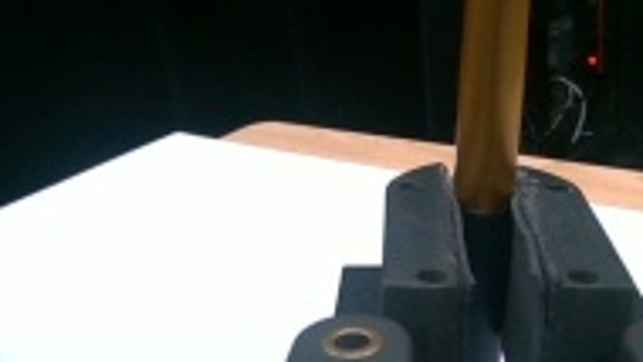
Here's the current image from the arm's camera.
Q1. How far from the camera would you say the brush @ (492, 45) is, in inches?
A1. About 3.6 in

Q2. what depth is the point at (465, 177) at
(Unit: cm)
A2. About 10.1 cm

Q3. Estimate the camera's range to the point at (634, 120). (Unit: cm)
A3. About 184.9 cm

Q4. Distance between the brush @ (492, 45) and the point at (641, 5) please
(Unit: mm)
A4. About 1882 mm

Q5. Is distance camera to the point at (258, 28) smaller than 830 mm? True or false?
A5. False

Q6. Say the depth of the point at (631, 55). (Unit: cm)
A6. About 183.7 cm

